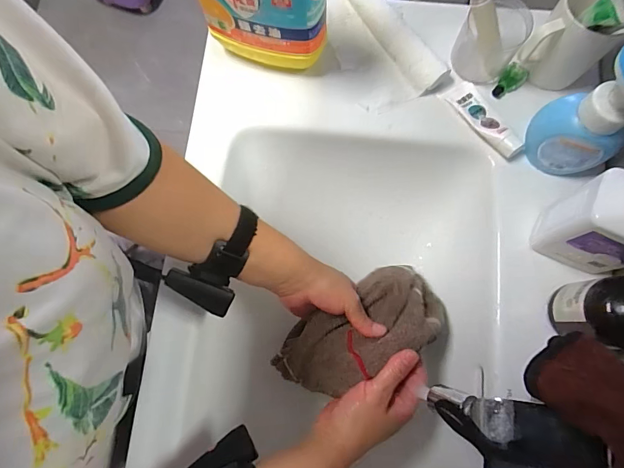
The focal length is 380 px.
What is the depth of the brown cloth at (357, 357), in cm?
45.7
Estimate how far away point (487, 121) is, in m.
0.460
